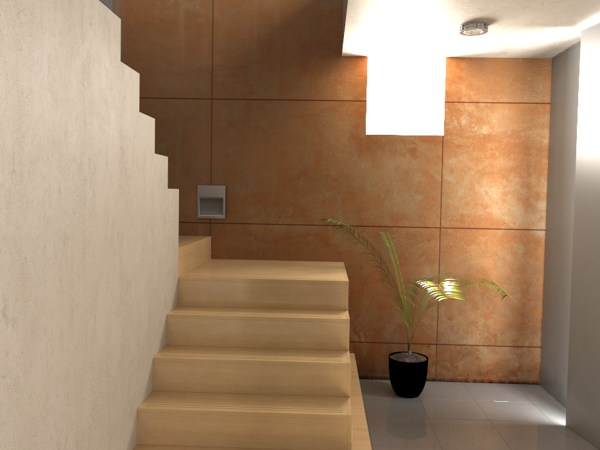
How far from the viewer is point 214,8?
4.42 m

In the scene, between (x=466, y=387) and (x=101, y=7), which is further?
(x=466, y=387)

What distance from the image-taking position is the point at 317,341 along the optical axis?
325 cm

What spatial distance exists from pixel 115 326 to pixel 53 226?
28.8 inches

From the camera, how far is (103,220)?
232 centimetres

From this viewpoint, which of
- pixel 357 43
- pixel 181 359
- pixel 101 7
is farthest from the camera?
pixel 357 43

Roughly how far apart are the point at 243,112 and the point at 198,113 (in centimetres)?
35

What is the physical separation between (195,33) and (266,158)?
3.66 ft

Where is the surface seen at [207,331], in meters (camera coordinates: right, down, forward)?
(-0.53, 0.61, 3.27)

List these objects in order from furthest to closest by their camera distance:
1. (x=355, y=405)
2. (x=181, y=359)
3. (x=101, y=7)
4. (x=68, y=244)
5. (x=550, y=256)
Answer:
1. (x=550, y=256)
2. (x=355, y=405)
3. (x=181, y=359)
4. (x=101, y=7)
5. (x=68, y=244)

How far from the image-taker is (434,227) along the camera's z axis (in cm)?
442

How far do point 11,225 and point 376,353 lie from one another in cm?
335

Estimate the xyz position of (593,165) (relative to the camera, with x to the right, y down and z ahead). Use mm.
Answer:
(1755, -356, 3379)

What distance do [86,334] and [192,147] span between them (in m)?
2.51

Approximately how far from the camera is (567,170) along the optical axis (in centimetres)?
399

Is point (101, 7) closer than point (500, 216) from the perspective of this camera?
Yes

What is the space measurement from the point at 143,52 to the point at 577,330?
3.69 metres

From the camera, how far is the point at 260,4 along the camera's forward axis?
14.4 feet

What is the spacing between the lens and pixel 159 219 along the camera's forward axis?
122 inches

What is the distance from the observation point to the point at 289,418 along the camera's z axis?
2.77 meters

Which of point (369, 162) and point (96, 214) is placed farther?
point (369, 162)

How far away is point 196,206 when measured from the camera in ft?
14.8

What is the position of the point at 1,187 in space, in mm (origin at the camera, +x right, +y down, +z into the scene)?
(-829, -104, 1589)
